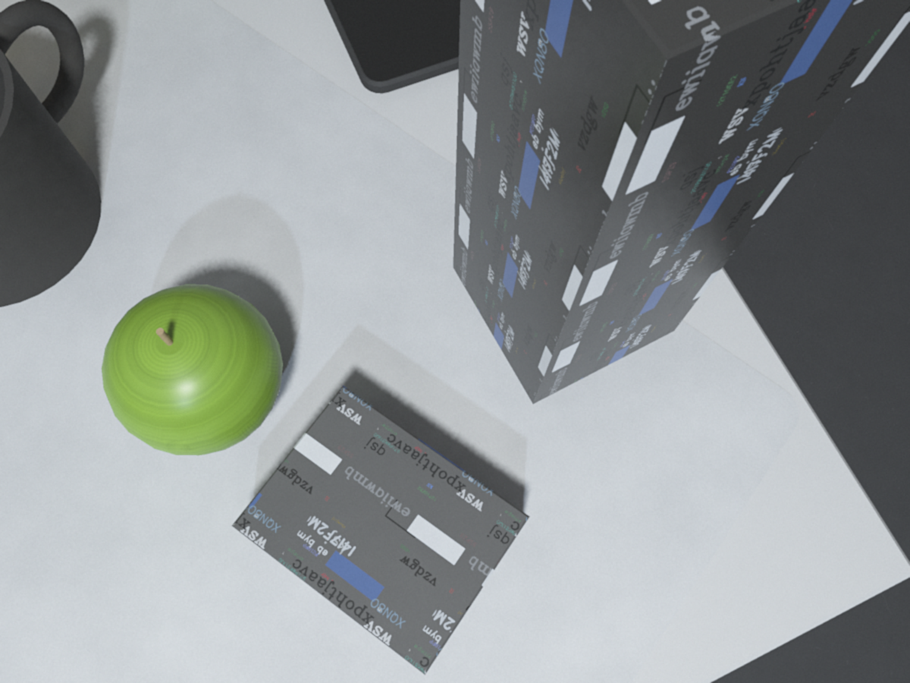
dist the mug located at <41, 165> to the box located at <382, 527> in m? A rough figure will do. Leave out the unit.
0.19
Identify the one closer to the camera: pixel <492, 146> or the mug located at <41, 165>.
pixel <492, 146>
As seen in the photo, which lies farther from the camera: pixel <67, 203> or the box located at <382, 527>?
pixel <67, 203>
Depth-wise, pixel <571, 272> or pixel <58, 142>: which comes first?
pixel <571, 272>
Checking: how far is pixel <282, 560> from my camera right now in m? A rough figure will do. Leave out the unit.
0.28
Give me the direct distance from pixel <282, 560> to pixel <67, 203>. Give it in m. A rough figure will do. Leave out the unit.
0.17
Give me the range from the camera to pixel <521, 328>. Give it in m. A rough figure will do. Leave out the unit.
0.29
